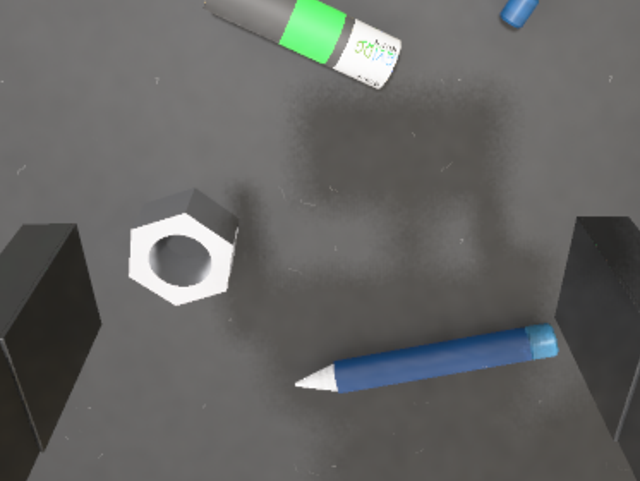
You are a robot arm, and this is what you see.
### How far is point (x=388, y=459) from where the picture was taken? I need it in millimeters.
The camera is 341 millimeters from point (x=388, y=459).

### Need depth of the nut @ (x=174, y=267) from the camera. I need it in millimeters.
Estimated at 263 millimeters.

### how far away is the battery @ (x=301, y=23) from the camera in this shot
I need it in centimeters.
About 19.9 centimeters from the camera.

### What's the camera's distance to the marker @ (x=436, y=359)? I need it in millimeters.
Somewhere near 285 millimeters.

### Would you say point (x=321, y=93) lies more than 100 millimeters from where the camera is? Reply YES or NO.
YES.

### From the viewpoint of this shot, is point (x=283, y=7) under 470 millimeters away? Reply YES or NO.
YES.

